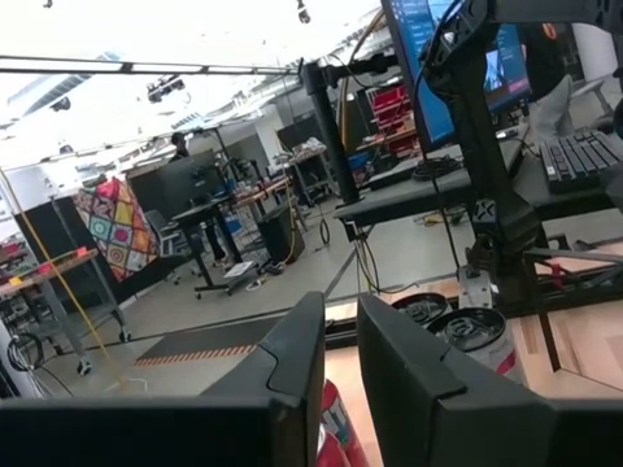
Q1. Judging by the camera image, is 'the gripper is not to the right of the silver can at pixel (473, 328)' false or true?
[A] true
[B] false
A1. A

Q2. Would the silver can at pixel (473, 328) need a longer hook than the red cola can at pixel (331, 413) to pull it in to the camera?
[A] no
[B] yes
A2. A

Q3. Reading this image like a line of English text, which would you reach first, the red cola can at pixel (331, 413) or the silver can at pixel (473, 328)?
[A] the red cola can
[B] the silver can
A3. A

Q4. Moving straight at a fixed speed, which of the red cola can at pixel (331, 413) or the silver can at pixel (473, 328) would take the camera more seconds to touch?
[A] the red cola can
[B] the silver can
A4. A

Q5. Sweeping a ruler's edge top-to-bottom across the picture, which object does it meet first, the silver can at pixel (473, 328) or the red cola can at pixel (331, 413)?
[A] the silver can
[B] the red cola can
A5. A

